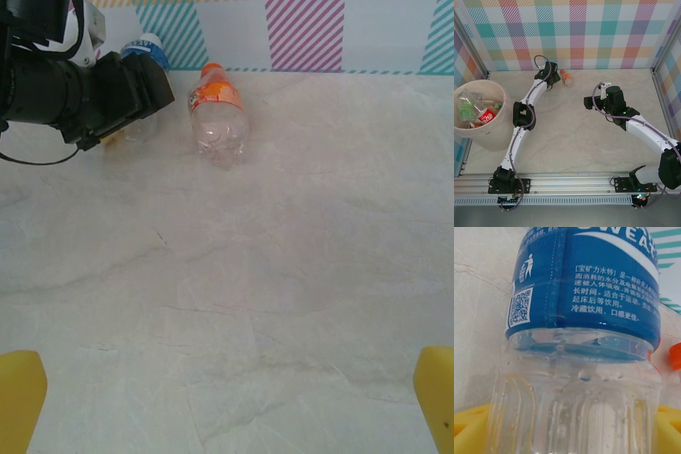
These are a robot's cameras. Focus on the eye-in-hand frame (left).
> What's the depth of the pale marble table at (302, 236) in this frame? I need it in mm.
Roughly 333mm.
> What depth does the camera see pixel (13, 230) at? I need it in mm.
Roughly 411mm.
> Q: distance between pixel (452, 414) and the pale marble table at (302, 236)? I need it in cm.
Roughly 25.6cm.
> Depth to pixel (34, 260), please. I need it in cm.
Roughly 38.1cm.
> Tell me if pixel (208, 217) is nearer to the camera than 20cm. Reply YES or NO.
NO.
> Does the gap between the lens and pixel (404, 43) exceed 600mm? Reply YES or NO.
NO.
